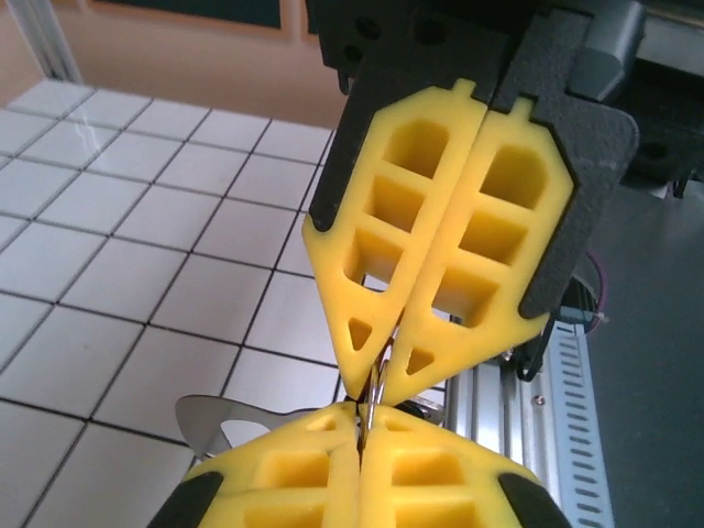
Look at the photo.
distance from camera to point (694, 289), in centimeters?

approximately 50.8 centimeters

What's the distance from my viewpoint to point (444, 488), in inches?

approximately 2.4 inches

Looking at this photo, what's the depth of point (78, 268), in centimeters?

approximately 47.0 centimeters

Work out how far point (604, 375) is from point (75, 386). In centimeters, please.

approximately 49.9 centimeters

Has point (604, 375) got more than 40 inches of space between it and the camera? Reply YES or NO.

NO

